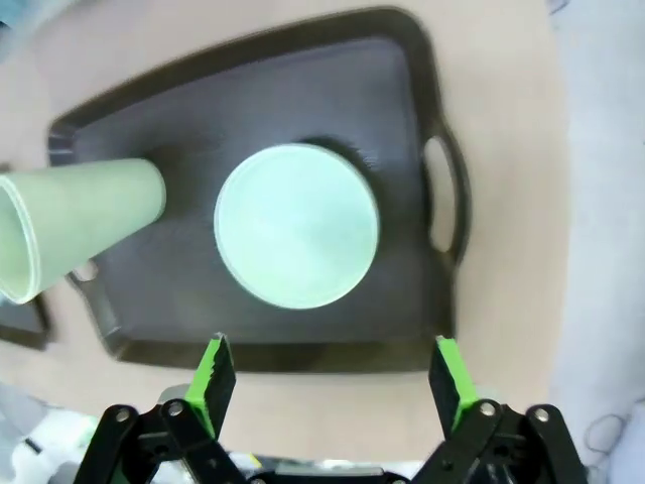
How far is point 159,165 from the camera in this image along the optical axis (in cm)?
31.4

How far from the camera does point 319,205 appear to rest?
0.271 meters

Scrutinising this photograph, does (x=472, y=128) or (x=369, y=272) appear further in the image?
(x=369, y=272)

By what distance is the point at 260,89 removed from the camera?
0.899 feet

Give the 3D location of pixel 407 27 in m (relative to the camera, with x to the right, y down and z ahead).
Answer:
(0.060, -0.157, 0.224)

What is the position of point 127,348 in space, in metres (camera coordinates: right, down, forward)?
(-0.234, 0.119, 0.386)

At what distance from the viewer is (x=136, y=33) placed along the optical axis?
281mm

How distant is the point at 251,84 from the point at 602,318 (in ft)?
5.035

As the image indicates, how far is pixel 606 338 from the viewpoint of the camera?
1.179m

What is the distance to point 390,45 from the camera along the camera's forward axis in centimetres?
24.6

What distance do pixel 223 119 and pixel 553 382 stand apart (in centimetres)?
163.2

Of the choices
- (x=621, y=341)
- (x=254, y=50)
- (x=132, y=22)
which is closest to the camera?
(x=254, y=50)

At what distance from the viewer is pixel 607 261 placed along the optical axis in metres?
1.091

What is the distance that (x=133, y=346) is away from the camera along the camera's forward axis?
386 mm

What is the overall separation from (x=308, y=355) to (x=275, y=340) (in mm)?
38

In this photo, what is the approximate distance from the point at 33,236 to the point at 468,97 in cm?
31.0

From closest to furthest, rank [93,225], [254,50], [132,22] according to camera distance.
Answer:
[93,225], [254,50], [132,22]

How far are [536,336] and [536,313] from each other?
1.00 inches

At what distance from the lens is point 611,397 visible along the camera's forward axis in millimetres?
1253

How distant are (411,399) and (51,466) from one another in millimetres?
860

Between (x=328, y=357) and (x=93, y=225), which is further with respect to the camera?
(x=328, y=357)

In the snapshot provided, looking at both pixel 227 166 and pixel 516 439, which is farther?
pixel 227 166

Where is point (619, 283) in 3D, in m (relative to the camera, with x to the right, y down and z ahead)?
(1.160, 0.138, 1.101)
